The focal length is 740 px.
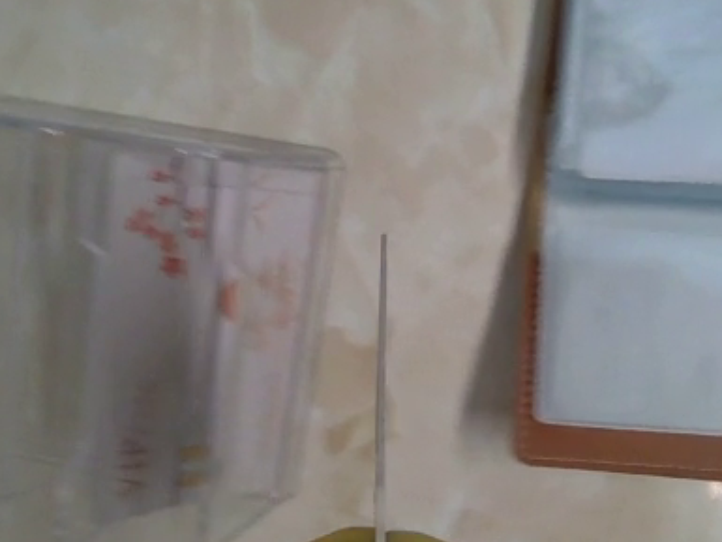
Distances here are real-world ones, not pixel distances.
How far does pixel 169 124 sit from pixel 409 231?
73mm

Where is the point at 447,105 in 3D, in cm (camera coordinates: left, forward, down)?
(-2.4, 20.3, -4.5)

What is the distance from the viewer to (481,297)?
212mm

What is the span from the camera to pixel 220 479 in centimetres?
20.5

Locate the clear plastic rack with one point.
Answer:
[34,351]

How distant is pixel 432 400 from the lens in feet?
0.714

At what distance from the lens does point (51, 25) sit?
20.3cm

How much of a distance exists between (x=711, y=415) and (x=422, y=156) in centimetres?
10.5

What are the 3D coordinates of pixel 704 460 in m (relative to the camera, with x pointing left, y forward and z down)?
(-0.092, 0.193, 0.051)

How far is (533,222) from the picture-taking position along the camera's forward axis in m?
0.207

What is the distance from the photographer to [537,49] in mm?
200

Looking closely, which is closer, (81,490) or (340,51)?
(340,51)

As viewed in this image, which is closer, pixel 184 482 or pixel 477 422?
pixel 184 482

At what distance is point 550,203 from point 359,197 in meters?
0.052

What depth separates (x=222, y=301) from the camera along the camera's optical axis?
188 mm

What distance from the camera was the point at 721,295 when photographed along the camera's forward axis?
195mm

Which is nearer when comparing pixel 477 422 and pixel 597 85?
pixel 597 85

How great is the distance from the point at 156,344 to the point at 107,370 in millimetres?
13
